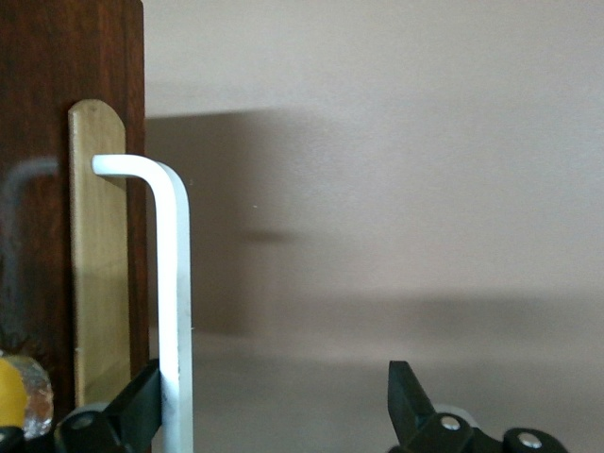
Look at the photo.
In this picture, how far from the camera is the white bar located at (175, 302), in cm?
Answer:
About 13 cm.
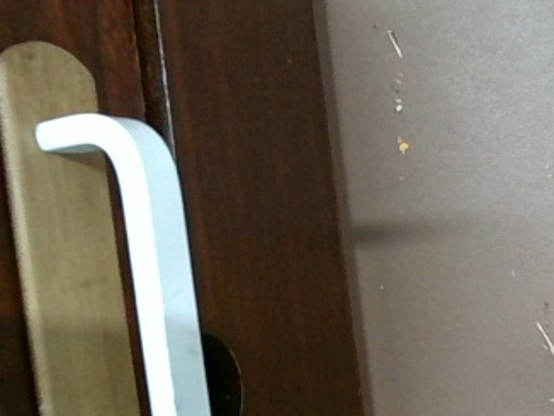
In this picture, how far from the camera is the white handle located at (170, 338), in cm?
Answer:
About 15 cm.
